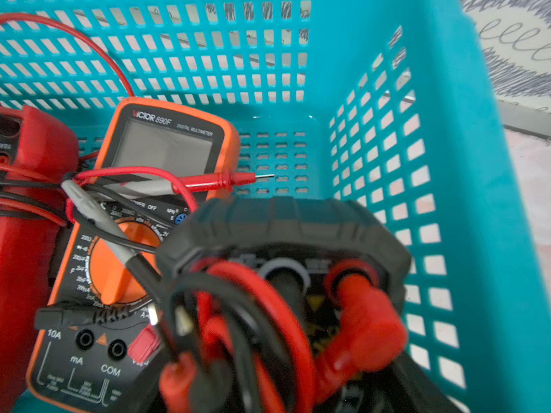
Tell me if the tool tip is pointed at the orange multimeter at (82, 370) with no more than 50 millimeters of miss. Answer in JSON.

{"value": false}

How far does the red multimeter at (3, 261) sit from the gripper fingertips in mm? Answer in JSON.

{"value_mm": 150}

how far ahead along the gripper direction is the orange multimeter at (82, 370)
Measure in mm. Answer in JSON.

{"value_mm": 10}

